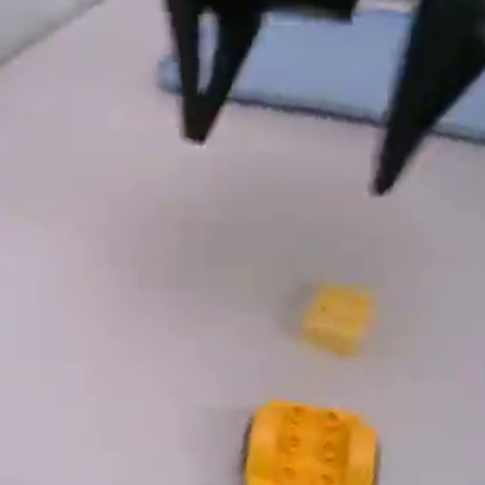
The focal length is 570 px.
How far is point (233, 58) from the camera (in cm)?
27.6
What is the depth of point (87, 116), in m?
0.519
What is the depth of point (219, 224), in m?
0.407
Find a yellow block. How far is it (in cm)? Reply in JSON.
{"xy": [340, 318], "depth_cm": 31.7}
